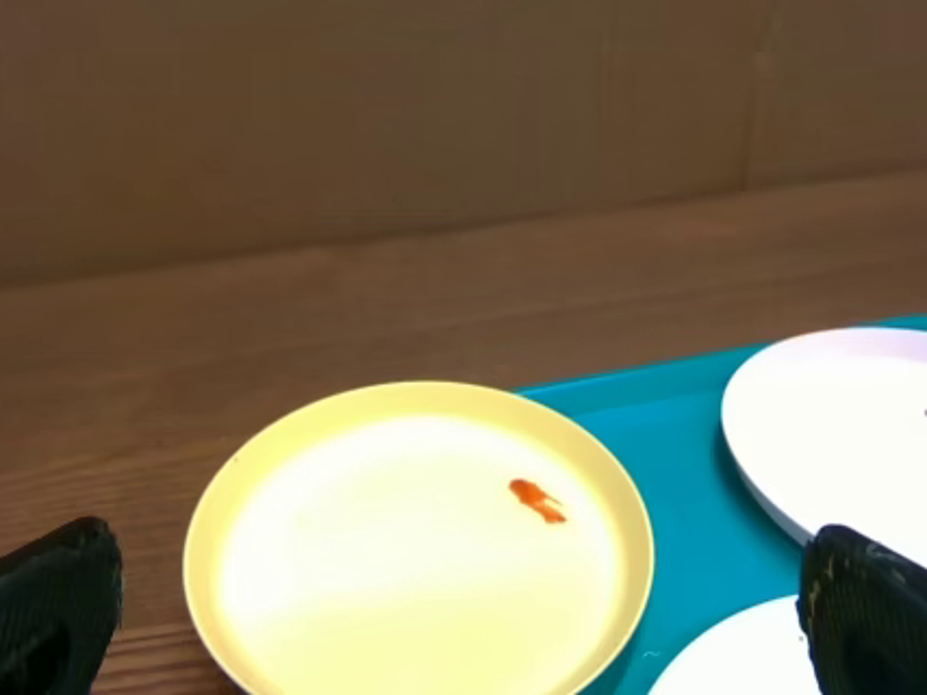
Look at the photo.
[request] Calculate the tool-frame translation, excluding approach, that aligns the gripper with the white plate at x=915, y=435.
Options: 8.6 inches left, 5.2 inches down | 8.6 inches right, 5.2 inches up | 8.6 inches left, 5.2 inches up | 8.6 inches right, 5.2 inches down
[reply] 8.6 inches right, 5.2 inches down
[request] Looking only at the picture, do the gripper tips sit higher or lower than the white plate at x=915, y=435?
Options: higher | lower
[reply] lower
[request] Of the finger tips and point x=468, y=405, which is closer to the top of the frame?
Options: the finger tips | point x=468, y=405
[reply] point x=468, y=405
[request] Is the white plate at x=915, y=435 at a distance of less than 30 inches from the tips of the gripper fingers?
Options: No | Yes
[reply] Yes
